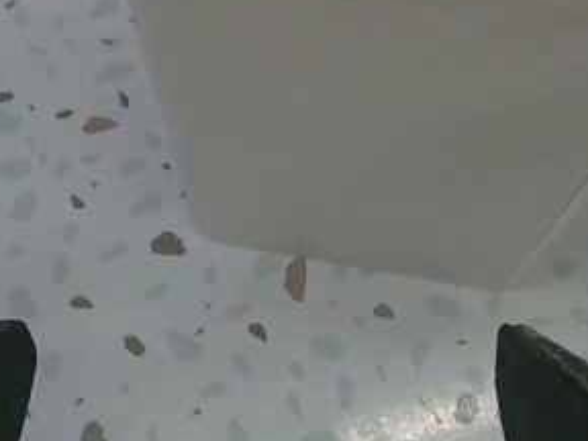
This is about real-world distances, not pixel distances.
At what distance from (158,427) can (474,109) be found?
234 mm

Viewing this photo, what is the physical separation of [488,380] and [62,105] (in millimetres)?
293

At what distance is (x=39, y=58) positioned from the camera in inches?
19.37

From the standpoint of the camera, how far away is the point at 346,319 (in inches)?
16.81

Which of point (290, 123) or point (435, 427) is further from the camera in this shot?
point (435, 427)

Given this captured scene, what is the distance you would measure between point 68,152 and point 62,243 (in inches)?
2.27

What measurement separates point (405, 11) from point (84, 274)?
10.52 inches

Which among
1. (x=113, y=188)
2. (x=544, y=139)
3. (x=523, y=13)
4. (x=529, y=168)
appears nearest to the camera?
(x=523, y=13)

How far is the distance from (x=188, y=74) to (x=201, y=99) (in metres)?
0.02

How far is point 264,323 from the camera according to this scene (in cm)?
42.6

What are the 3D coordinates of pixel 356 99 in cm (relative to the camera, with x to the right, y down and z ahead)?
(2.2, -4.3, 28.3)

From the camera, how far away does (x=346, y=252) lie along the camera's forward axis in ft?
1.39

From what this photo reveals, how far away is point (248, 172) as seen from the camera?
358mm

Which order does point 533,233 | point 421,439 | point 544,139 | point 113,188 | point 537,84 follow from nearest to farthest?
point 537,84 < point 544,139 < point 533,233 < point 421,439 < point 113,188

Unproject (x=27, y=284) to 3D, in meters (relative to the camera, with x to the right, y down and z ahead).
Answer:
(-0.145, 0.035, 0.435)

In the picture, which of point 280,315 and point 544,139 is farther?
point 280,315

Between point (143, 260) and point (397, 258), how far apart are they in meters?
0.14

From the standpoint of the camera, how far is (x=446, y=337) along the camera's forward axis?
1.387 feet

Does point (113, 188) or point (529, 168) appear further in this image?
point (113, 188)

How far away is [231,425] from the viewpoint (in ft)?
1.33

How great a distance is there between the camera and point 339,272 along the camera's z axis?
43.7cm

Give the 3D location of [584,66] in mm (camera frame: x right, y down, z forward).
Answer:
(89, -47, 240)

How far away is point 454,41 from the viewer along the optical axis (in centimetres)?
24.2
